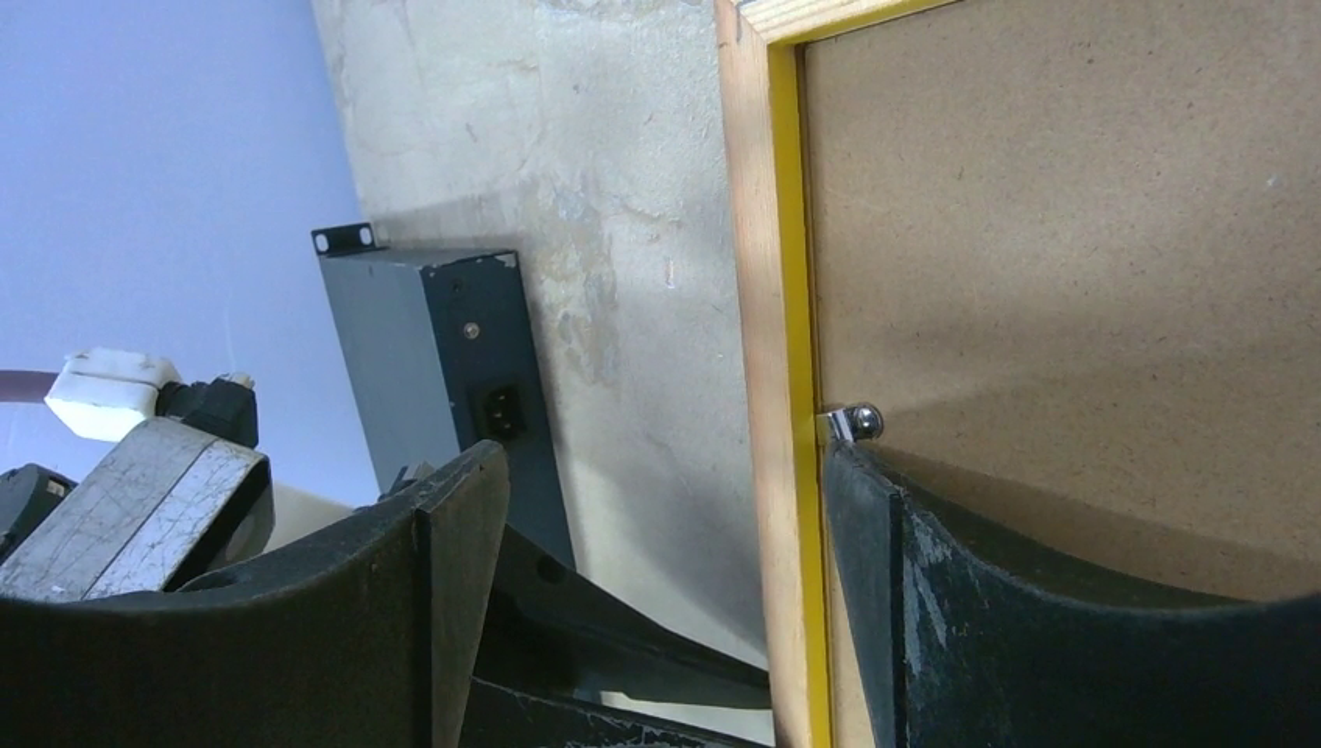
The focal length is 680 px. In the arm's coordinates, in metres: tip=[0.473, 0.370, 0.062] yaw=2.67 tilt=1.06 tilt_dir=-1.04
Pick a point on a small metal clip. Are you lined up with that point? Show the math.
Small metal clip: at (846, 424)
Where the gripper would land if lowered vertically: (754, 425)
Error right in the image ≈ 0.022 m
Error up in the image ≈ 0.008 m
Image right, in the arm's axes = (cos(yaw), sin(yaw)) = (cos(2.67), sin(2.67)) = (-0.891, 0.454)
Image up, in the arm's axes = (-sin(yaw), cos(yaw)) = (-0.454, -0.891)
Move = error right * image right + error up * image up = 0.022 * (-0.891, 0.454) + 0.008 * (-0.454, -0.891) = (-0.023, 0.003) m
New position = tip + move = (0.473, 0.370) + (-0.023, 0.003) = (0.450, 0.373) m
Length of the move = sqrt((-0.023)^2 + 0.003^2) = 0.023 m
Lined up (within 0.02 m)? 0.023 >= 0.02, so no
